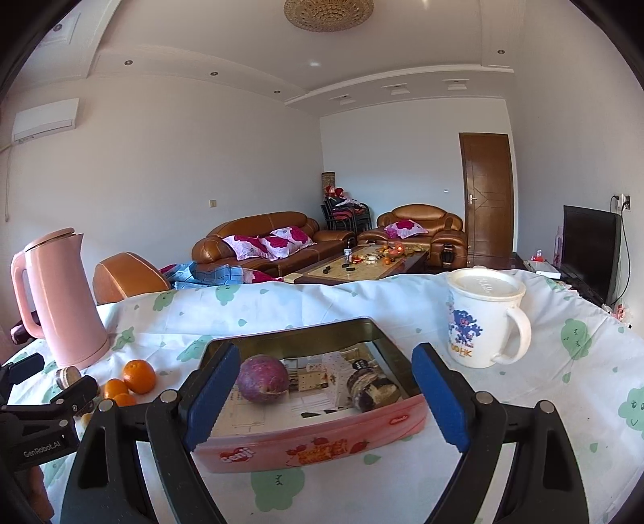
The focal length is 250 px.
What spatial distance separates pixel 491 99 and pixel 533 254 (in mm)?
2710

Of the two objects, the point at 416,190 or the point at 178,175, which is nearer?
the point at 178,175

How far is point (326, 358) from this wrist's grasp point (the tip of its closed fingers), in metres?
0.18

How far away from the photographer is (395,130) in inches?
145.22

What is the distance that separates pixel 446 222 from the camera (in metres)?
3.33

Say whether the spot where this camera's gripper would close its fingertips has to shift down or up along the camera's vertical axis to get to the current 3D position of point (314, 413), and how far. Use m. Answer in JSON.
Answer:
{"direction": "down", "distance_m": 0.092}

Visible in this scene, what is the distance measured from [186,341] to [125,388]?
14.1cm

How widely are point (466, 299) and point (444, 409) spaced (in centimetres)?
18.3

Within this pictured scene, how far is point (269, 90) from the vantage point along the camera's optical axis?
2.93 m

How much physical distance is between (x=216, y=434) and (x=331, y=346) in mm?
175

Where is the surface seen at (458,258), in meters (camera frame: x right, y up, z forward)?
(1.707, 0.238, 2.824)

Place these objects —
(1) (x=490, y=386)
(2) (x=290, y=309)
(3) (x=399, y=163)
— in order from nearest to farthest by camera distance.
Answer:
(1) (x=490, y=386), (2) (x=290, y=309), (3) (x=399, y=163)

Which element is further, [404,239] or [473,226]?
[473,226]

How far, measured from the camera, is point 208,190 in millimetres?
2624

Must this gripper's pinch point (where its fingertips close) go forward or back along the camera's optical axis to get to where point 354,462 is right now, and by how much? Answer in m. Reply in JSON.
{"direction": "forward", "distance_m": 0.024}

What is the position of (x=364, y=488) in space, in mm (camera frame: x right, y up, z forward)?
(28, -152, 129)

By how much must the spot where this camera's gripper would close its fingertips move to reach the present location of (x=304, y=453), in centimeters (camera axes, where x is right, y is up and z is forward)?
(-1.6, -9.3, 2.0)

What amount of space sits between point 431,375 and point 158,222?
2.79 meters

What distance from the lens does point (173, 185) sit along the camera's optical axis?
222.1 cm

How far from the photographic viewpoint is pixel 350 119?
4.00 meters

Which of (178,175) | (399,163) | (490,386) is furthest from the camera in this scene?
(399,163)

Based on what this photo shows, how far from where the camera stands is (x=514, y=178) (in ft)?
9.65

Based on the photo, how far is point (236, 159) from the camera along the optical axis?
9.521 ft

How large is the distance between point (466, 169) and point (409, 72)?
6.032 feet

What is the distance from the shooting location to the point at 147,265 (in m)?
1.16

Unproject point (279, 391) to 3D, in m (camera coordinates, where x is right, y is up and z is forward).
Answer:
(-0.042, -0.105, 0.209)
